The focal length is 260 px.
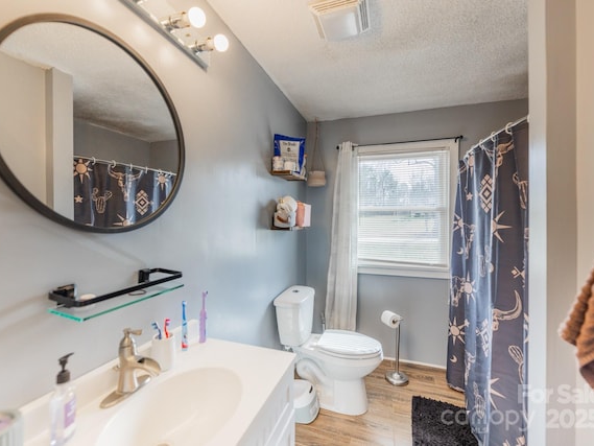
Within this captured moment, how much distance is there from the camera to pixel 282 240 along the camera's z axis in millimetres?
2099

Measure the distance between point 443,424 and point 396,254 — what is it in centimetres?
125

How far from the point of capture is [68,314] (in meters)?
0.63

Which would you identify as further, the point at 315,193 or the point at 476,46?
the point at 315,193

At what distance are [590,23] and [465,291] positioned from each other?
1512mm

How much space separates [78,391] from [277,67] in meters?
1.89

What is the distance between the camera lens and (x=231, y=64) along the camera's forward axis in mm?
1394

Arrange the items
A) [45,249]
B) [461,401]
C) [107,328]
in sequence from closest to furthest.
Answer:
[45,249]
[107,328]
[461,401]

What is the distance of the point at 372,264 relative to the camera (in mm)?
2461

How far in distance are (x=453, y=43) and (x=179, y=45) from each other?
4.93 feet

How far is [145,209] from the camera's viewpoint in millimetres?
902

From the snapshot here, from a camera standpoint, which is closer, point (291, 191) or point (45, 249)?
point (45, 249)

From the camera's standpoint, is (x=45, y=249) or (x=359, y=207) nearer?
(x=45, y=249)

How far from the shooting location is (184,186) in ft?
3.54

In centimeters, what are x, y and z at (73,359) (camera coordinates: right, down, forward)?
(-62, 38, 71)

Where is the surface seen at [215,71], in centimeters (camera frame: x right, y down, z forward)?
(-40, -75, 127)

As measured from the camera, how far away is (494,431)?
1.32m

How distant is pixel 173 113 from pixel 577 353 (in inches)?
51.8

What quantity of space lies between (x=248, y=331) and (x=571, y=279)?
4.82 ft

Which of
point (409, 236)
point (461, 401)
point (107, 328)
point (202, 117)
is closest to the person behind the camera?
point (107, 328)

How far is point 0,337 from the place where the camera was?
1.87 ft

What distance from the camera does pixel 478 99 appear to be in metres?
2.18

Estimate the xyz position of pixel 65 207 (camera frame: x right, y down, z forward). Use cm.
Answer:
(-62, -4, 68)
